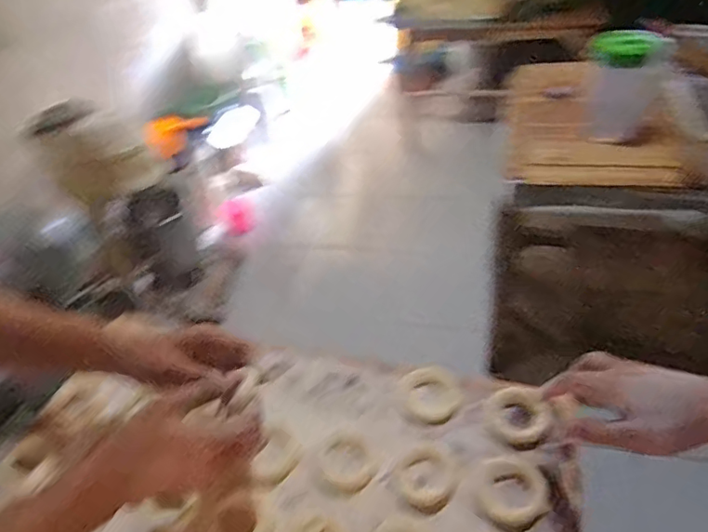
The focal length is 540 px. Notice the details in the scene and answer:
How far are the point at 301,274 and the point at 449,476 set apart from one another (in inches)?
75.17

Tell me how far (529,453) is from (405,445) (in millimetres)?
126

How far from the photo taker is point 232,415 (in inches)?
19.41

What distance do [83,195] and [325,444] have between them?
165.4 cm

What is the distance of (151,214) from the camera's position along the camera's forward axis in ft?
6.608

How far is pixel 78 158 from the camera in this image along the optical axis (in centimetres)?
181.5

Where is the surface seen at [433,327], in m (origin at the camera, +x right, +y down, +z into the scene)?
(0.344, 0.267, 2.335)

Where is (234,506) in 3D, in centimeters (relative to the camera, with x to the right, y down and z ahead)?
(-11.8, 23.7, 53.2)

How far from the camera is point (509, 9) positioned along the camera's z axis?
2.327 meters

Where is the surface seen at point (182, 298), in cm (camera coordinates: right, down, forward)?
(-60.3, 11.3, 189.8)

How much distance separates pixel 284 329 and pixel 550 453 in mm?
1911

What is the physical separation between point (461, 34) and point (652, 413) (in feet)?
7.667

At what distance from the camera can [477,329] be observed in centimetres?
222.6

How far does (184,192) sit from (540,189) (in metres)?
1.325

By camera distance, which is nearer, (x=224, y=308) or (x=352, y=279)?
(x=224, y=308)

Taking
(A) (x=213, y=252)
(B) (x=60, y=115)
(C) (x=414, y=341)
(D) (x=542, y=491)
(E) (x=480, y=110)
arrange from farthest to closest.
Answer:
(E) (x=480, y=110), (C) (x=414, y=341), (A) (x=213, y=252), (B) (x=60, y=115), (D) (x=542, y=491)

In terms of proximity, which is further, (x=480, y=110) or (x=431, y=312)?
(x=480, y=110)

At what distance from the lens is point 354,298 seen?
97.69 inches

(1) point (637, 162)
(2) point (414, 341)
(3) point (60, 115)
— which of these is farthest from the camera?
(2) point (414, 341)

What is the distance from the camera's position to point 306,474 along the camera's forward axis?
55.4 centimetres

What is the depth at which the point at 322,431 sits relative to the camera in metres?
0.588

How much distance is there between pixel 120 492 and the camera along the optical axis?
2.056 ft

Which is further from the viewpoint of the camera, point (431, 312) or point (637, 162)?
point (431, 312)
